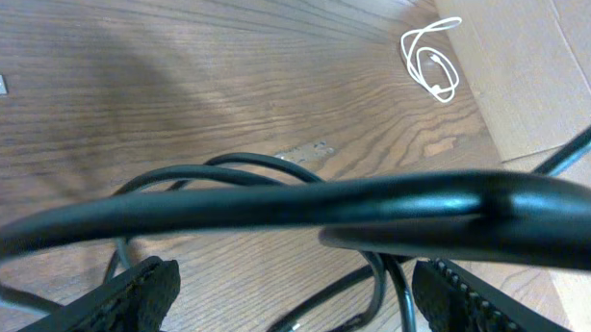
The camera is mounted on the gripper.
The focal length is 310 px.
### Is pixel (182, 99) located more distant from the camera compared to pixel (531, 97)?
No

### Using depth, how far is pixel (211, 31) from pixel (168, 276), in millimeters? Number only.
271

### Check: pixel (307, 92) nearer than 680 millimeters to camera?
Yes

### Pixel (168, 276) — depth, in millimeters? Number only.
99

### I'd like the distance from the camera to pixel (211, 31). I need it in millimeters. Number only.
307

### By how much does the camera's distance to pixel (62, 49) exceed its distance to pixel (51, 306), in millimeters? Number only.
43

